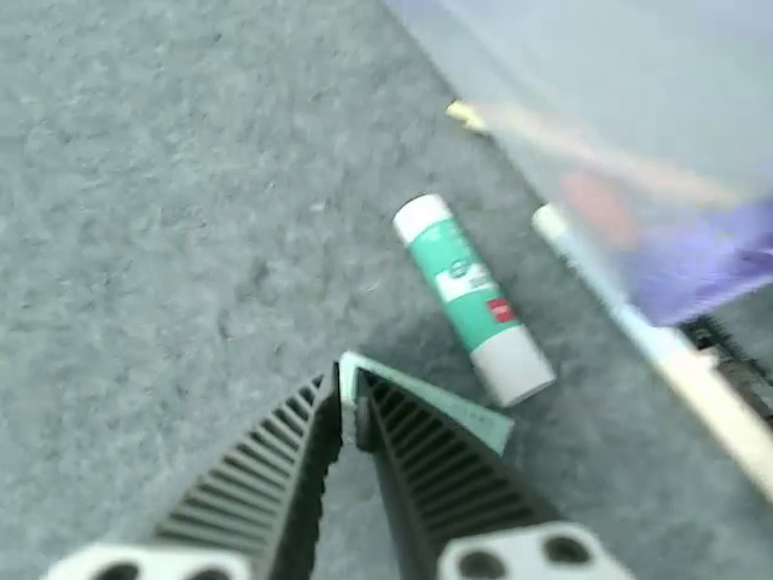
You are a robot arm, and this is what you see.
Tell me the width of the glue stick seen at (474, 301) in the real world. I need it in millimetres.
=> around 20 millimetres
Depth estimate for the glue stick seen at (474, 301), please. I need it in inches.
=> around 7.3 inches
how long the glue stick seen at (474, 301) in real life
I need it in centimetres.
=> around 8.1 centimetres
